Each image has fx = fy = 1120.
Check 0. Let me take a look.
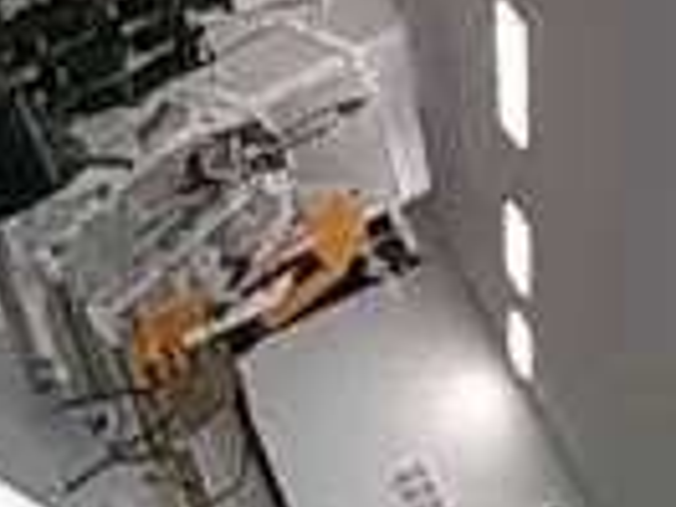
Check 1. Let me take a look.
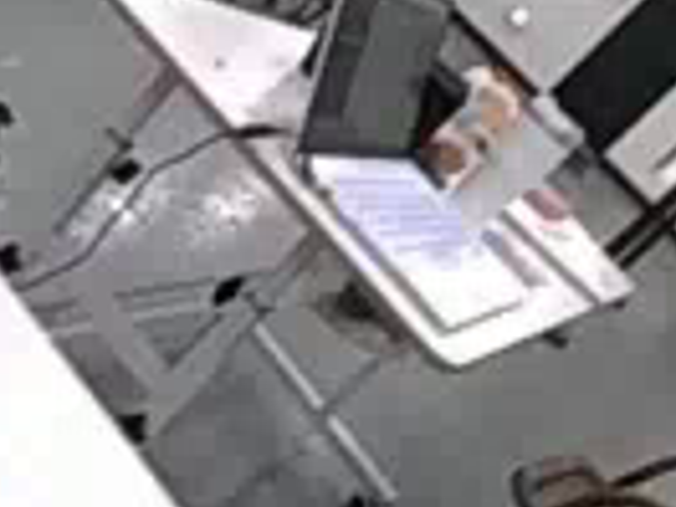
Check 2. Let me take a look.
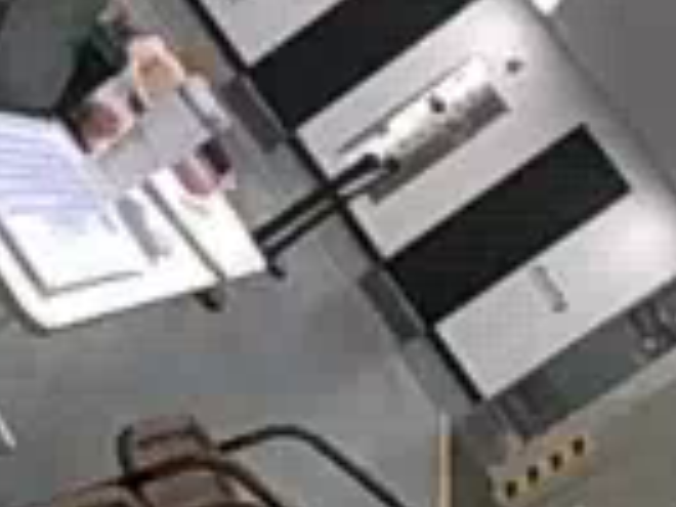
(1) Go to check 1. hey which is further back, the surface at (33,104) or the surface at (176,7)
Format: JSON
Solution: {"estimate": "surface at (33,104)"}
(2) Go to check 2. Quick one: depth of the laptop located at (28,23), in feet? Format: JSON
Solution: {"estimate_ft": 4.2}
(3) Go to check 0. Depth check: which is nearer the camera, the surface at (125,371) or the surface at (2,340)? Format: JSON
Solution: {"estimate": "surface at (2,340)"}
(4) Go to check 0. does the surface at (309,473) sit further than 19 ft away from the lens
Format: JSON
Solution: {"estimate": true}
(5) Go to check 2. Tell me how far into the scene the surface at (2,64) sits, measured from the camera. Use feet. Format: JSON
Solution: {"estimate_ft": 4.1}
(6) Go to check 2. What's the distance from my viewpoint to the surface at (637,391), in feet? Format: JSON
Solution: {"estimate_ft": 27.0}
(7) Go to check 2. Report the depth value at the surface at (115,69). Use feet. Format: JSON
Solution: {"estimate_ft": 5.0}
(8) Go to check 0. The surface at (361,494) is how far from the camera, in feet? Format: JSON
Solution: {"estimate_ft": 28.6}
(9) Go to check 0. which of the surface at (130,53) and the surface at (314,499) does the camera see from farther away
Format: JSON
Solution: {"estimate": "surface at (314,499)"}
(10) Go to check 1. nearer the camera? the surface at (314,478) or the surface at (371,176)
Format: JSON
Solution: {"estimate": "surface at (371,176)"}
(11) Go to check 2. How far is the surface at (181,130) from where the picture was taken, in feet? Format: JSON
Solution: {"estimate_ft": 5.3}
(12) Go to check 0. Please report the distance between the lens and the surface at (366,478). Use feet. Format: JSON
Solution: {"estimate_ft": 28.7}
